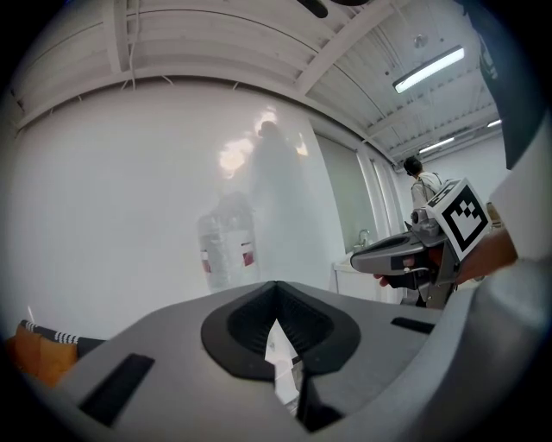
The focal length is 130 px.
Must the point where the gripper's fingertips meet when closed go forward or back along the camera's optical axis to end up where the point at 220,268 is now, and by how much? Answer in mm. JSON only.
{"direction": "forward", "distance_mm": 389}

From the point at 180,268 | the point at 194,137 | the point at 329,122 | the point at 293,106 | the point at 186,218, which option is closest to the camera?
the point at 180,268

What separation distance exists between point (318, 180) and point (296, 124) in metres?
0.744

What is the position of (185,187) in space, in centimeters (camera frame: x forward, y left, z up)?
(69.8, 54.7, 19.5)

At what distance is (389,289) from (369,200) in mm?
1988

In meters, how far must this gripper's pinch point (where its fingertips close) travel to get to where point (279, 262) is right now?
0.815

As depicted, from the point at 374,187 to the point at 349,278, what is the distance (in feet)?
7.101

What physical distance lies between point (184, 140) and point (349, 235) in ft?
6.563

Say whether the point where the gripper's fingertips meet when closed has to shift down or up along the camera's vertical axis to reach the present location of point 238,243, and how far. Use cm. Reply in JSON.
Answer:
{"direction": "down", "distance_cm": 4.8}

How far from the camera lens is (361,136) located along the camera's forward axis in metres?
2.129

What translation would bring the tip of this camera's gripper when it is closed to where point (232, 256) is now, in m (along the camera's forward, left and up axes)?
(0.410, 0.186, -0.103)

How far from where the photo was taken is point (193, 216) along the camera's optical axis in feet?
2.276

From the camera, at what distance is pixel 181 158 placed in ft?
2.326

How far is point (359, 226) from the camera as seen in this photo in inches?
69.47

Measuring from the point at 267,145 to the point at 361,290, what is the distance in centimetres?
147.8

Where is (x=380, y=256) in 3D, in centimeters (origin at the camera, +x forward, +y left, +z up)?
(14.0, -13.9, -4.9)

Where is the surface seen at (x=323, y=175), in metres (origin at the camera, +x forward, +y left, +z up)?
(1.324, -0.527, 0.475)

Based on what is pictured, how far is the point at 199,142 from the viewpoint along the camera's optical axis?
0.782m

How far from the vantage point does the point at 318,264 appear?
1050 millimetres

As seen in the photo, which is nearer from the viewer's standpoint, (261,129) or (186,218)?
(186,218)

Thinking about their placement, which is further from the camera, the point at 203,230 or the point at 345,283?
the point at 345,283

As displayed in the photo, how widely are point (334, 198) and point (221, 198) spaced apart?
1118 millimetres

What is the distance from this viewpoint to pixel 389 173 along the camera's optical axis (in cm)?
311.7

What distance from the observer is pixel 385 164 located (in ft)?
10.494

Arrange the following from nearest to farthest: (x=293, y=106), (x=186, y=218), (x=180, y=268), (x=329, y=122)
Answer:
1. (x=180, y=268)
2. (x=186, y=218)
3. (x=293, y=106)
4. (x=329, y=122)

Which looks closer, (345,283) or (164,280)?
(164,280)

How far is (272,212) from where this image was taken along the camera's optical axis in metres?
0.943
